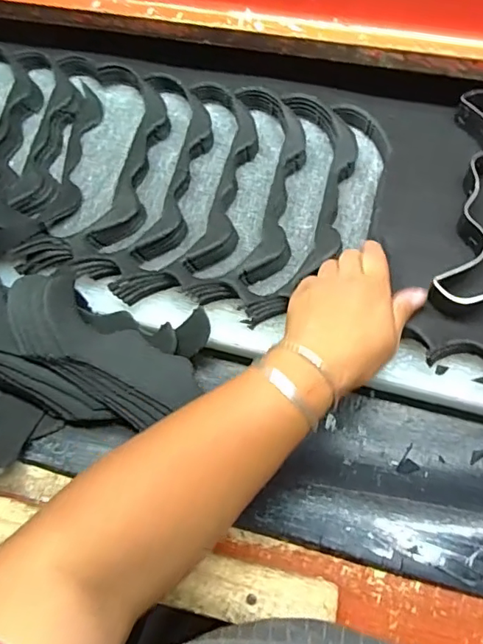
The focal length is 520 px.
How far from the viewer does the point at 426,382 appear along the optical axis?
0.44m

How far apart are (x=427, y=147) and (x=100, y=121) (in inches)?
14.23

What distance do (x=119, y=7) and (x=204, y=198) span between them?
0.21 m

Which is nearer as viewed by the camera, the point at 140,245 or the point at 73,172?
the point at 140,245

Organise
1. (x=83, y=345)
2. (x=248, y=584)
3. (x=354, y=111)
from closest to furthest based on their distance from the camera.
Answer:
(x=248, y=584), (x=83, y=345), (x=354, y=111)

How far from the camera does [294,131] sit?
516mm

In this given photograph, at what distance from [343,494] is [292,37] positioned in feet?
1.39

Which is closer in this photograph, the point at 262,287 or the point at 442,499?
the point at 442,499

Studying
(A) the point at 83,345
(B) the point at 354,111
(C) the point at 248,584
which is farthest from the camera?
(B) the point at 354,111

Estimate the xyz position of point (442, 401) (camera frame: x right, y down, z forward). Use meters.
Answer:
(0.175, 0.068, 0.445)

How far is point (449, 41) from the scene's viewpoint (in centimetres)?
44.6

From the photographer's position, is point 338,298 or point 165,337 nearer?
point 338,298

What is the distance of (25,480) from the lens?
18.70 inches

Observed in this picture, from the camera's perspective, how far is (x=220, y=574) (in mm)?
399

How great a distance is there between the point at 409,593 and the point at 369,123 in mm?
430

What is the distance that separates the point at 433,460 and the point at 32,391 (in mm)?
360

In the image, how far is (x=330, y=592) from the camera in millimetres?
397

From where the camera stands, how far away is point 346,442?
467 mm

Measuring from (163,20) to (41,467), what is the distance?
0.44 m

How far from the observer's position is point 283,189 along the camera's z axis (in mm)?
509

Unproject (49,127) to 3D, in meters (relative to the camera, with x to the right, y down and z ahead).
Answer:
(-0.210, -0.216, 0.570)

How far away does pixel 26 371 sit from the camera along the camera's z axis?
0.47 m

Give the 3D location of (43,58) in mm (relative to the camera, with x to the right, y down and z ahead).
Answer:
(-233, -312, 605)
